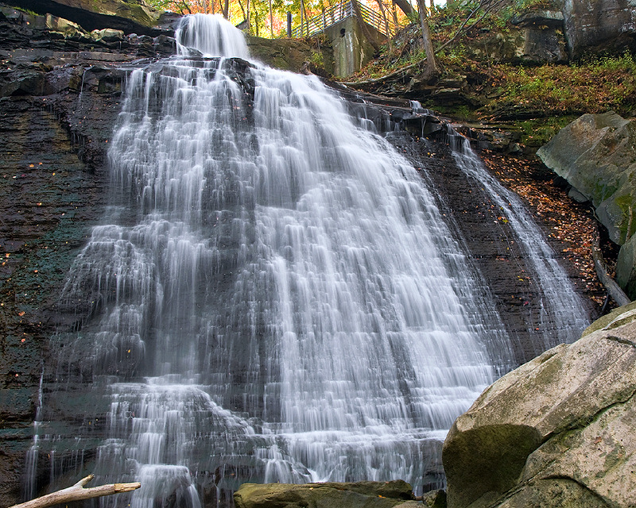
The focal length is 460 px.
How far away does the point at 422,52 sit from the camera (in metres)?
18.4

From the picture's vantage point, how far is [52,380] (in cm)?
684

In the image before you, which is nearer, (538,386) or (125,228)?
(538,386)

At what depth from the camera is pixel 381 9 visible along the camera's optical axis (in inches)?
995

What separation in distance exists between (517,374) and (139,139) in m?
9.46

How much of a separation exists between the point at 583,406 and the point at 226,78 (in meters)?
11.8

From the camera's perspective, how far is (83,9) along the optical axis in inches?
629

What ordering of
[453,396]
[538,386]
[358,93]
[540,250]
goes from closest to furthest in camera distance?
[538,386]
[453,396]
[540,250]
[358,93]

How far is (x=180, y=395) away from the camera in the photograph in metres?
6.87

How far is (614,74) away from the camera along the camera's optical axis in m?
16.4

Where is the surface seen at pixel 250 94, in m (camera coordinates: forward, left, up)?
(12.31, 1.81, 4.26)

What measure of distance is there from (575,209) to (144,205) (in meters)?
11.0

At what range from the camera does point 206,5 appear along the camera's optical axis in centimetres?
2819

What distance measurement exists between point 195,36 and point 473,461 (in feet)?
62.3

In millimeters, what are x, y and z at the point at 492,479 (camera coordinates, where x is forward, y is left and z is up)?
(3484, -1314, -1703)

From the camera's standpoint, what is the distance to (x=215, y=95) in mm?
11906

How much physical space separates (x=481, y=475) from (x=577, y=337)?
721 centimetres

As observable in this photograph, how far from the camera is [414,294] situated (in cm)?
938

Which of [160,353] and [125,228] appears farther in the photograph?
[125,228]

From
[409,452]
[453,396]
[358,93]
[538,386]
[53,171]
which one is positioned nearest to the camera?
[538,386]

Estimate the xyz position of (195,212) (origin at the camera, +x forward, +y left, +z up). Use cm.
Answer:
(939, 249, 85)

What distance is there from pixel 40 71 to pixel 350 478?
11.9 meters

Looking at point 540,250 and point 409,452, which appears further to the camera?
point 540,250
